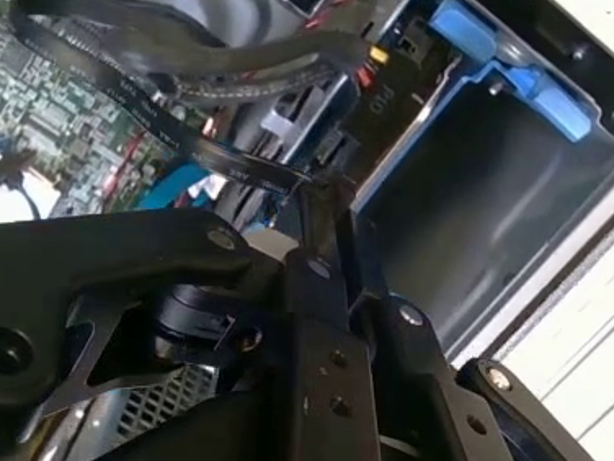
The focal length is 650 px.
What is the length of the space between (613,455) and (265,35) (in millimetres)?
320

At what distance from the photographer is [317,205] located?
148 mm

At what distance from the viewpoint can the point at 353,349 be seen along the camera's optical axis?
98mm

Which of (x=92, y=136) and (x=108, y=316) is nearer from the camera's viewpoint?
(x=108, y=316)

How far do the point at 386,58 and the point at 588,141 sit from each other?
0.064 m

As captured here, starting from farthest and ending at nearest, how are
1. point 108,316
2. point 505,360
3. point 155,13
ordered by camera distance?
point 505,360 → point 155,13 → point 108,316

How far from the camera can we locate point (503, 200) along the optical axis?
21.3cm

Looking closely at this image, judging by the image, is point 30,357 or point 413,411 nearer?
point 30,357

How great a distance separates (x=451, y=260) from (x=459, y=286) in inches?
0.66

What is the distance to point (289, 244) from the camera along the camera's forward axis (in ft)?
0.424

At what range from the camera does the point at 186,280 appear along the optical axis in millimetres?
103

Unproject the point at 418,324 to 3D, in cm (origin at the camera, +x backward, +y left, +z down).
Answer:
(-12.4, -2.1, 1.8)

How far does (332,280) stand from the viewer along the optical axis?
119 mm

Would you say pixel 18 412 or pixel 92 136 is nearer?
pixel 18 412

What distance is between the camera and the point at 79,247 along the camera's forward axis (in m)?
0.092

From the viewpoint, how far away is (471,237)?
21.5 cm

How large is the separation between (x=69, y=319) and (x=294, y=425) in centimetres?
3.5

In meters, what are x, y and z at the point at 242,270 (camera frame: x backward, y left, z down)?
(-0.111, 0.011, 0.007)

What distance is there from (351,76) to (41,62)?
185 mm

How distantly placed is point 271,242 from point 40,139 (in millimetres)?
214

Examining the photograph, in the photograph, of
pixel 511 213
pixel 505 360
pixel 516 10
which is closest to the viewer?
pixel 516 10

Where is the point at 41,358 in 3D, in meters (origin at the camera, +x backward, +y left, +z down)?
(-0.072, 0.030, 0.014)

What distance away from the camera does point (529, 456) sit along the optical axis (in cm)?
10.5
